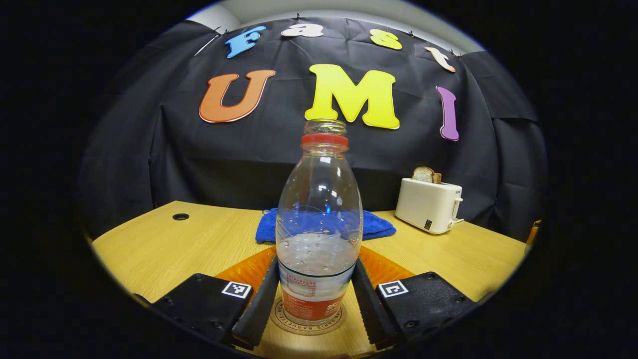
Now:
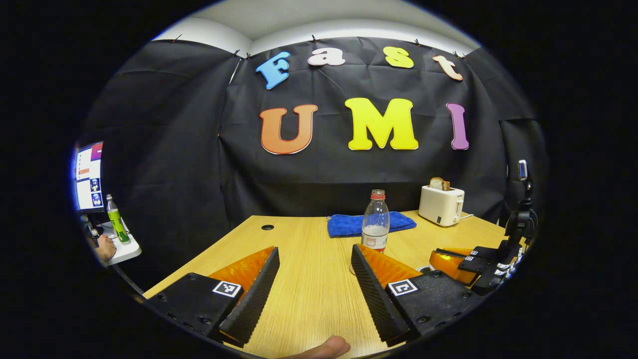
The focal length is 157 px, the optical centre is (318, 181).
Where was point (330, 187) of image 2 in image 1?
[271, 169]
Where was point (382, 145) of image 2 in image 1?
[350, 119]
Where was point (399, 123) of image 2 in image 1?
[376, 96]
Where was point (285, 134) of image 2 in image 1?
[228, 99]
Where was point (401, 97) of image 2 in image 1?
[382, 70]
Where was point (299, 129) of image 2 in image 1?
[246, 94]
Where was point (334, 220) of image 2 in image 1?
[270, 216]
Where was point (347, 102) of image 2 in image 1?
[312, 67]
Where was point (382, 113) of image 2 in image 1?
[355, 83]
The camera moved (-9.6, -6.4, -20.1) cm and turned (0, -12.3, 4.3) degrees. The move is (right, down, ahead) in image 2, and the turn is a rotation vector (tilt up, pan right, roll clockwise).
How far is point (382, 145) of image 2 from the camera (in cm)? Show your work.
In image 1: (350, 119)
Lens distortion: too large to triangulate
Depth by eye ≈ 64.2 cm
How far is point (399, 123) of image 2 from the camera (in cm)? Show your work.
In image 1: (376, 96)
Lens distortion: too large to triangulate
Depth by eye ≈ 61.7 cm
